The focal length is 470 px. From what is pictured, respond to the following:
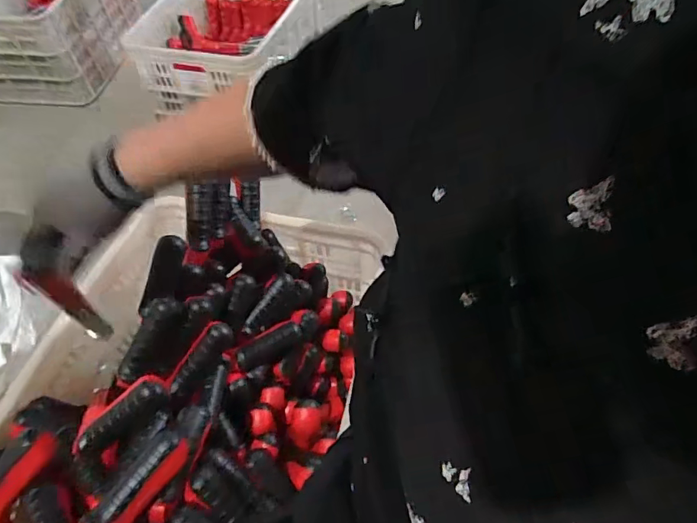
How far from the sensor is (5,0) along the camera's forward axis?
1.38 meters

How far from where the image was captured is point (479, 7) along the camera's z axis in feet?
0.93

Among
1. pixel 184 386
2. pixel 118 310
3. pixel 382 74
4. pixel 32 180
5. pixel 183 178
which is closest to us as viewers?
pixel 382 74

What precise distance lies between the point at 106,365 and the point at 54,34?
1.11 metres

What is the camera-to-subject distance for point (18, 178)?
4.085 feet

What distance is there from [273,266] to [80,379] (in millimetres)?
322

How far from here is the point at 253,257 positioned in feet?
2.23

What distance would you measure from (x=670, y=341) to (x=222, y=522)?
0.45m

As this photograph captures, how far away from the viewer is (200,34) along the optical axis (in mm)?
1432

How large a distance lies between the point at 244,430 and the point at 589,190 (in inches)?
21.80

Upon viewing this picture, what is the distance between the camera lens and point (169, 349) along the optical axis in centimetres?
55.9

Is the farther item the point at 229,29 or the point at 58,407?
the point at 229,29

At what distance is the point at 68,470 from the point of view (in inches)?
20.13

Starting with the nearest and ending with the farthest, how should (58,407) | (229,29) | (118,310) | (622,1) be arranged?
(622,1)
(58,407)
(118,310)
(229,29)

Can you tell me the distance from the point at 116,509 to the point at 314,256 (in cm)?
47.0

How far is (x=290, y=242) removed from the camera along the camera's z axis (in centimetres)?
79.3

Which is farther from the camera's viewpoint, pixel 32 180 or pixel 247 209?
pixel 32 180

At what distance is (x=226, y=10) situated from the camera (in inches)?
55.03

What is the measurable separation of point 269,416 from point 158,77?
94.9 centimetres

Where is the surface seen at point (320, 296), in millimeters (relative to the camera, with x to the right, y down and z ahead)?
(-49, 60, 815)

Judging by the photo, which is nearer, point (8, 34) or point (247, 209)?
point (247, 209)

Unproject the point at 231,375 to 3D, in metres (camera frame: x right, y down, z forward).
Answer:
(-0.159, 0.155, 0.632)

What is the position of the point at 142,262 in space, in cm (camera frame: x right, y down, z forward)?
(-33.4, 0.1, 76.0)
